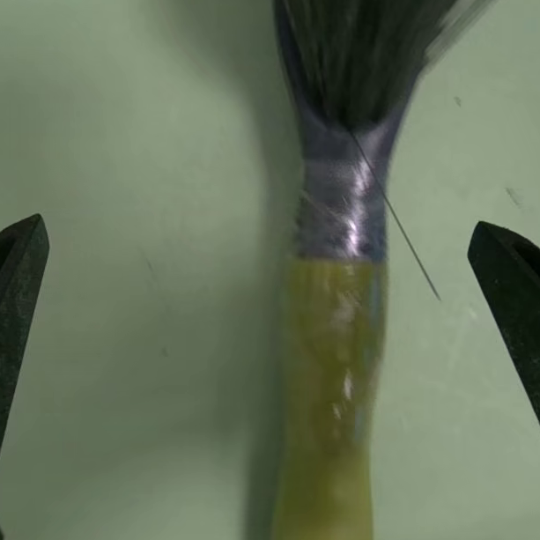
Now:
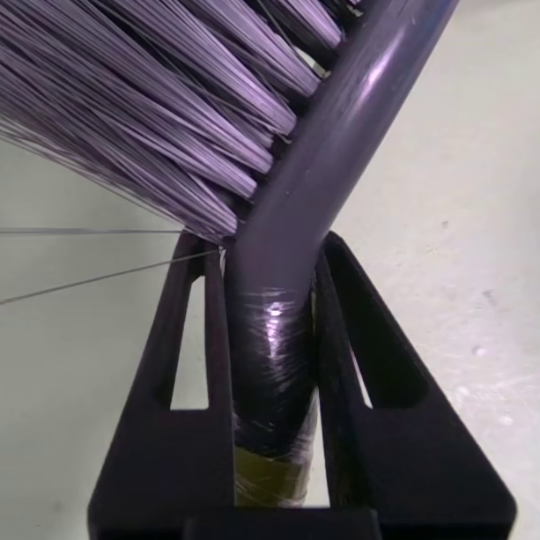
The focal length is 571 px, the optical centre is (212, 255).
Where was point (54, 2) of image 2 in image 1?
out of view
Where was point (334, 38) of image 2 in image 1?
out of view
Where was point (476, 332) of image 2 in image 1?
hidden
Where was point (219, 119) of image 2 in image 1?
out of view
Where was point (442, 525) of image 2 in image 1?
on the gripper
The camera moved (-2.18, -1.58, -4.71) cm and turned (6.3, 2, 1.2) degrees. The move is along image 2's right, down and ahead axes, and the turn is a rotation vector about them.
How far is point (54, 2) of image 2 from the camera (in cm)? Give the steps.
Match in image 1: out of view, so can't triangulate
Estimated depth ≈ 10.2 cm
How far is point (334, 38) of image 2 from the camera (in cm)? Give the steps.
Match in image 1: out of view, so can't triangulate
Estimated depth ≈ 10.4 cm
